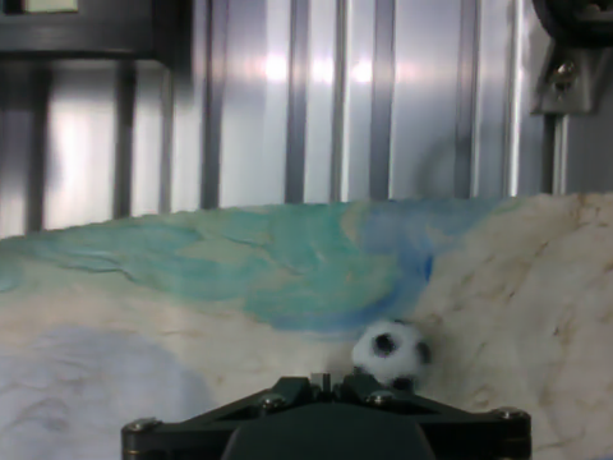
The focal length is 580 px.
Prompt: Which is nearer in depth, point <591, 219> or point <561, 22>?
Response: Point <561, 22> is closest.

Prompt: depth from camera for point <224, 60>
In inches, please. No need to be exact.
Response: I'd estimate 10 inches.

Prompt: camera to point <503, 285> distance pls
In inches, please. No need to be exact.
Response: It's about 10 inches away.

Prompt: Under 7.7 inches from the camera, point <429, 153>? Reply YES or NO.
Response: NO

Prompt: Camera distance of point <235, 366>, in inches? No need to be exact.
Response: Its depth is about 10 inches.

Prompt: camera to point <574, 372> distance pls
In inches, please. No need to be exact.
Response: I'd say 10 inches.

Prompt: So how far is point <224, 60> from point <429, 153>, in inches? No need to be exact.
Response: About 4 inches.

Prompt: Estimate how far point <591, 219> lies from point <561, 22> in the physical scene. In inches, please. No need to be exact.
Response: Best guess: 4 inches.

